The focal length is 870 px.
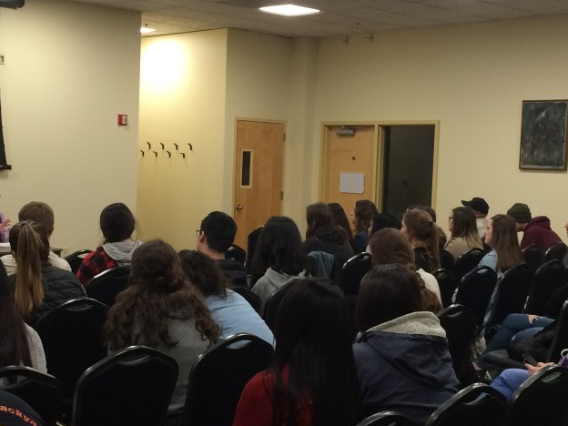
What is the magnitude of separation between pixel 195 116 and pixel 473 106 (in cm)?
368

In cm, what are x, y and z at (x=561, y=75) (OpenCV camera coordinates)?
(314, -156, 1004)

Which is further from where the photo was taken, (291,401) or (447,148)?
(447,148)

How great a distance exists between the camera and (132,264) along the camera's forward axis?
3.44 meters

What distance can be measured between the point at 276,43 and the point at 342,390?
399 inches

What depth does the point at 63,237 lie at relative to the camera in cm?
994

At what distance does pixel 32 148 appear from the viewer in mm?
9594

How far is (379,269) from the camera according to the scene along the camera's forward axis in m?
2.88

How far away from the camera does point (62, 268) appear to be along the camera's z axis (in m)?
4.30

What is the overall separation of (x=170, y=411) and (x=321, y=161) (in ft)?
30.1

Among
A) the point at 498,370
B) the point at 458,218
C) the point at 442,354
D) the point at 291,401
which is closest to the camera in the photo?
the point at 291,401

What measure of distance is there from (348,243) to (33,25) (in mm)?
4979

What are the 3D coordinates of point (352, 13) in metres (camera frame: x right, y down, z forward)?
(0.79, -2.30, 10.15)

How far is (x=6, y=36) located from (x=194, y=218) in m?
3.61

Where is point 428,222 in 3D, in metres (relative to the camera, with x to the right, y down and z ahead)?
(0.97, 0.07, 5.91)

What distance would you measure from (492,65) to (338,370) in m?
8.73

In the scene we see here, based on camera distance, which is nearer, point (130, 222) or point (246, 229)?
point (130, 222)

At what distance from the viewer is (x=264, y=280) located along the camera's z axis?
4.73 metres

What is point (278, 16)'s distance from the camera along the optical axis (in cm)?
1052

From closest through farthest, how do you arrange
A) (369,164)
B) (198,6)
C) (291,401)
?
(291,401) < (198,6) < (369,164)

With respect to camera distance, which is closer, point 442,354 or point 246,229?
point 442,354

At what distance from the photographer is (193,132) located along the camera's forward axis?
11.9 metres

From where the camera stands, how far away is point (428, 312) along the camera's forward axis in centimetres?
280
